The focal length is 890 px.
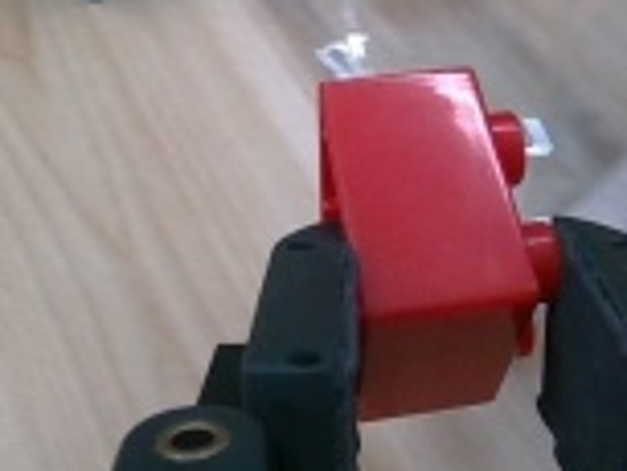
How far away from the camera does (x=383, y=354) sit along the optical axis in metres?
0.091

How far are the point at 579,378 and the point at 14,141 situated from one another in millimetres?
132

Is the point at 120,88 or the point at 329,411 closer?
the point at 329,411

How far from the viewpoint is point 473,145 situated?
96 mm

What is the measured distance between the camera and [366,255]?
0.090 meters

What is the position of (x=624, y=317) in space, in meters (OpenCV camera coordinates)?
(0.027, 0.007, 0.076)

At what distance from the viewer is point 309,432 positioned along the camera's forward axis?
0.071m

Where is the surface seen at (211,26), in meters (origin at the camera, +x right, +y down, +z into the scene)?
(-0.022, -0.046, 0.200)

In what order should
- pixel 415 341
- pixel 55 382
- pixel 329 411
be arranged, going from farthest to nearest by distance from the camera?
pixel 55 382, pixel 415 341, pixel 329 411

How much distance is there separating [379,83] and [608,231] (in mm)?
30

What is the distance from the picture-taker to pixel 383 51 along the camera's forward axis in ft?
0.649

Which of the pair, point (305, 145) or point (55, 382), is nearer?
point (55, 382)

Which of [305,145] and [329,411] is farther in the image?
[305,145]

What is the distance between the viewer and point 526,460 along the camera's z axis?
14.8 centimetres

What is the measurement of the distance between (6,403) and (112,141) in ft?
0.185

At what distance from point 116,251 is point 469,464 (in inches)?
2.92

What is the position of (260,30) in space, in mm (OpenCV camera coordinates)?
(-11, -46, 199)

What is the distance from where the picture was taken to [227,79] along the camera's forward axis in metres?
0.192

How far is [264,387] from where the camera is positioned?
0.232ft

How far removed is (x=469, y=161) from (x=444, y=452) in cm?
7.1

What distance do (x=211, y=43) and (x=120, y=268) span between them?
5.8 centimetres

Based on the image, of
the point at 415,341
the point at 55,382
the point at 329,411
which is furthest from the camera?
the point at 55,382

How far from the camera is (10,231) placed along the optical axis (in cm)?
17.0
